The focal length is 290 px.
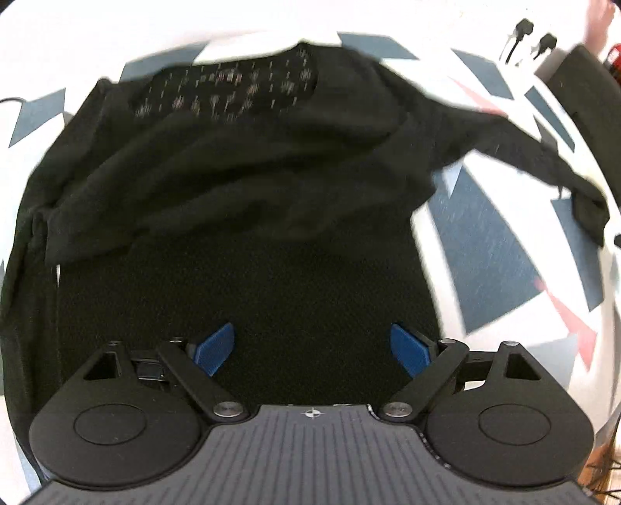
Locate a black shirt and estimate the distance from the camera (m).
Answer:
[241,171], 0.177 m

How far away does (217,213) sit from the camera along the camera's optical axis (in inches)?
6.49

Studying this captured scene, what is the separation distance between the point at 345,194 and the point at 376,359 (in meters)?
0.102

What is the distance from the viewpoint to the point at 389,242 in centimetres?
17.9

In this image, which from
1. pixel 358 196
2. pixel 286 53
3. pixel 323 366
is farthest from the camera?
pixel 286 53

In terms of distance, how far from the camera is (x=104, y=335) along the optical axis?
0.137m

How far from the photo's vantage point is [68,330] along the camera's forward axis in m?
0.133

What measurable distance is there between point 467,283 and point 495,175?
116mm

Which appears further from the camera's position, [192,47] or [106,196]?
[192,47]

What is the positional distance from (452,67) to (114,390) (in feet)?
1.362

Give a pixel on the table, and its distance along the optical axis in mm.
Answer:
(500, 248), 191 mm

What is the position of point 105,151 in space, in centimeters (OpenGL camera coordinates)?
(-16.0, 8.3, -17.4)

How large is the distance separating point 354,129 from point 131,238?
6.63 inches

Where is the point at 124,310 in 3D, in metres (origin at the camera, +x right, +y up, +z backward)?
(-0.110, -0.032, -0.143)

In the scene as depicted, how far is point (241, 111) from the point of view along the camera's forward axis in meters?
0.191

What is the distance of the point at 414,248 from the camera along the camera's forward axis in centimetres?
18.1

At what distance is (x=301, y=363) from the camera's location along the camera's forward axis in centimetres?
15.0

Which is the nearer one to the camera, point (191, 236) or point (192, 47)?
point (191, 236)

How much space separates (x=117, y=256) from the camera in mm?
153
